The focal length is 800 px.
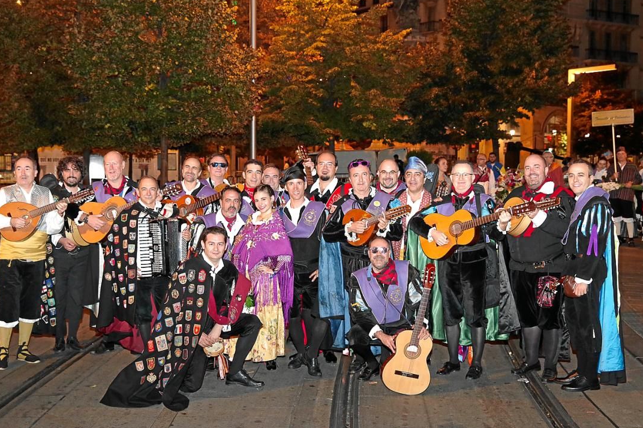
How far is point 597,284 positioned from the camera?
7.13 metres

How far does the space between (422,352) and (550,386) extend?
1.25m

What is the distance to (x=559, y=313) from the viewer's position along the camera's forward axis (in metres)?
7.70

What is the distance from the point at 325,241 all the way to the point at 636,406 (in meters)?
3.25

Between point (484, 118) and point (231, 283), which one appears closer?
point (231, 283)

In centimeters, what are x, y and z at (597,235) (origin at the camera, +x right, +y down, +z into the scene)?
(239, 19, 698)

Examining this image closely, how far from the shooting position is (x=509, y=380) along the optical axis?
7.70 meters

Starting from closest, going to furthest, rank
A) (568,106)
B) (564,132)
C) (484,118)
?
(568,106), (484,118), (564,132)

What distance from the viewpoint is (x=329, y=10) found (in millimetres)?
32345

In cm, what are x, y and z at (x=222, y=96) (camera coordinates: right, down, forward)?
(-254, -303, 2068)

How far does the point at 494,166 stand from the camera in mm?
21580

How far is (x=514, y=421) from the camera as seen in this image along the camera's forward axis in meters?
6.38

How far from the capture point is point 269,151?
4960cm

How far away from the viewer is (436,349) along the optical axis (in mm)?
9238

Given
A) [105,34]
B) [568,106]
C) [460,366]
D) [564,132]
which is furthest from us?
[564,132]

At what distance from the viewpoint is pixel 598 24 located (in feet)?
188

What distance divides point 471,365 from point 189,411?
2840 millimetres

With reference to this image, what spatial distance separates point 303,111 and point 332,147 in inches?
94.0

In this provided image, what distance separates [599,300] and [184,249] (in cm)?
416

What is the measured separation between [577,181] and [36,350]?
5988 millimetres

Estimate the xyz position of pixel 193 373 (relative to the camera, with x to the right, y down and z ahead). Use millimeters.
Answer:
(-1154, 1440, 7226)

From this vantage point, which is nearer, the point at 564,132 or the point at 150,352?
the point at 150,352

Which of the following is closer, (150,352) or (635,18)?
(150,352)
